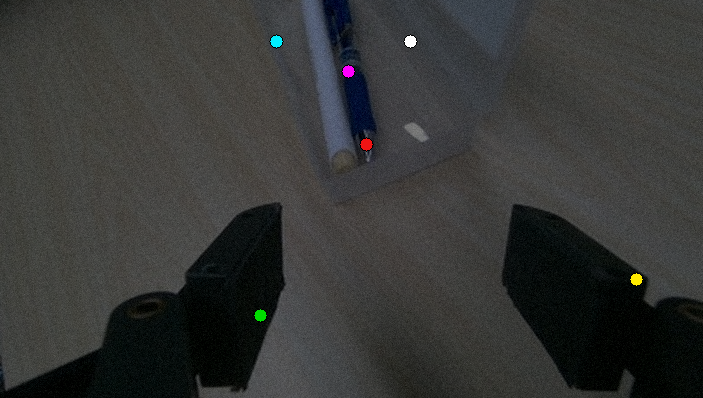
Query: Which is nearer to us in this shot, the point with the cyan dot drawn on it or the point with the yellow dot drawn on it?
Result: point with the yellow dot drawn on it
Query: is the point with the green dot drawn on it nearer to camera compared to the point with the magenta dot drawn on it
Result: Yes.
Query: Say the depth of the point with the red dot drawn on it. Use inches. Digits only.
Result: 7.0
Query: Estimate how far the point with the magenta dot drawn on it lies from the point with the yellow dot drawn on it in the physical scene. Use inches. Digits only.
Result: 6.5
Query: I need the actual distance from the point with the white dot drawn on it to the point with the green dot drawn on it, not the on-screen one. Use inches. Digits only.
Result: 7.3
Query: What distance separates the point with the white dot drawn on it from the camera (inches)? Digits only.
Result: 8.6
